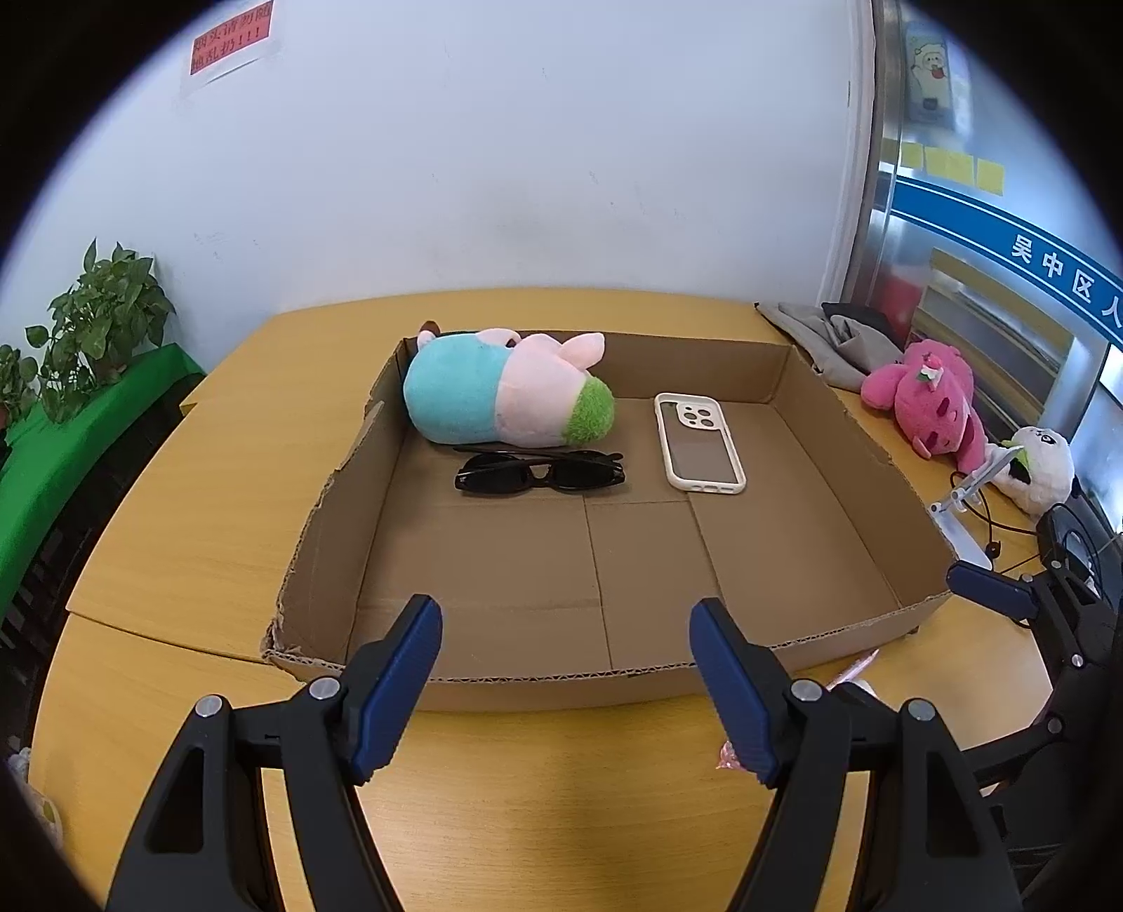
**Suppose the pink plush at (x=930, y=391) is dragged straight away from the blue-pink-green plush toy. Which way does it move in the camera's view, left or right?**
right

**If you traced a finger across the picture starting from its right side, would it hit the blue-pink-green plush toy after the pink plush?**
yes

